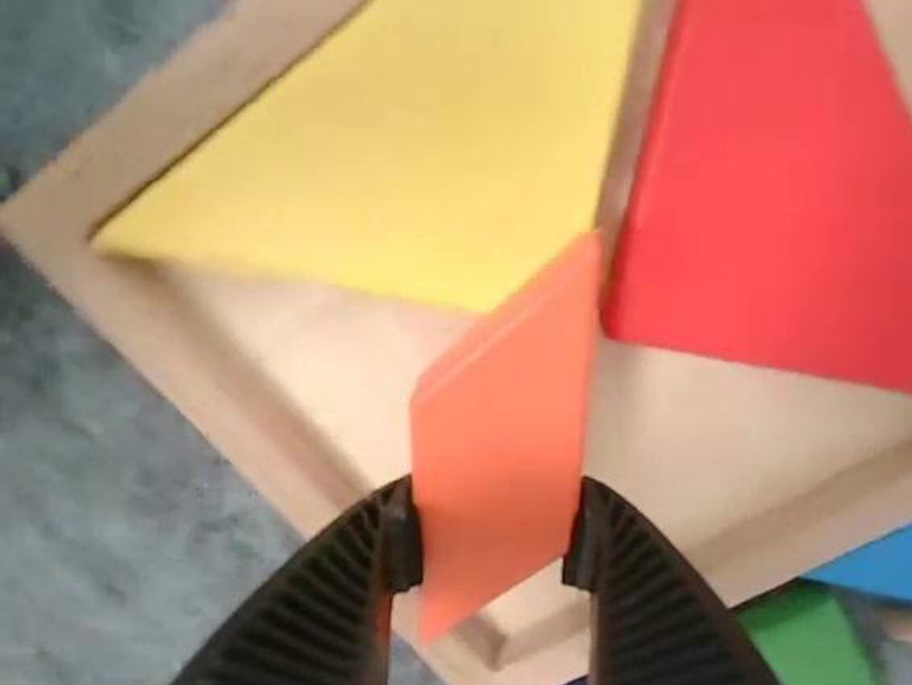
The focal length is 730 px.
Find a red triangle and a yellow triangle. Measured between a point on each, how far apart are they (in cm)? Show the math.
Red triangle: at (791, 210), depth ≈ 10.1 cm
Yellow triangle: at (403, 144), depth ≈ 9.8 cm
Offset in the image plane ≈ 5.4 cm
Depth offset = 10.1 − 9.8 = 0.3 cm
Distance = √(offset in the image plane² + depth offset²) = √(5.4² + 0.3²) = 5.4 cm
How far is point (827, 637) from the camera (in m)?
0.137
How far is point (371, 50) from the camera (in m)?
0.093
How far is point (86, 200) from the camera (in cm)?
10.1
